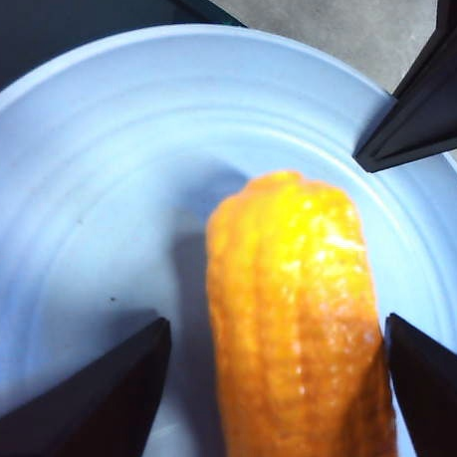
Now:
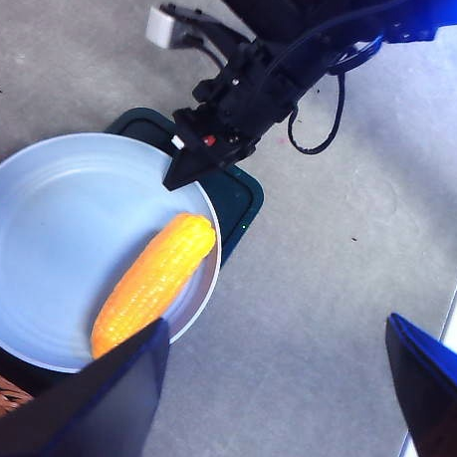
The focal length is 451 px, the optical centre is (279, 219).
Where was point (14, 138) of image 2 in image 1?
out of view
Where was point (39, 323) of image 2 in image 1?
out of view
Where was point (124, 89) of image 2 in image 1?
out of view
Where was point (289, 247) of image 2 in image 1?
hidden
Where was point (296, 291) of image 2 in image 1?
hidden
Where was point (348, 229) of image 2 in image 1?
hidden
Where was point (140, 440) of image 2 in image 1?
on the gripper
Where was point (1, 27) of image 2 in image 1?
out of view
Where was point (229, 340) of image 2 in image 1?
hidden
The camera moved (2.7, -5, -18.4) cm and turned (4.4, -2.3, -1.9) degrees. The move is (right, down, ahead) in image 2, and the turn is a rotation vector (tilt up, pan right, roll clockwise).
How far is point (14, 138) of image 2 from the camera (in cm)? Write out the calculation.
Same point in image 1: out of view, so can't triangulate
Depth ≈ 42.2 cm
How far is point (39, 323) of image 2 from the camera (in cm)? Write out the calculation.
Same point in image 1: out of view, so can't triangulate
Depth ≈ 36.3 cm
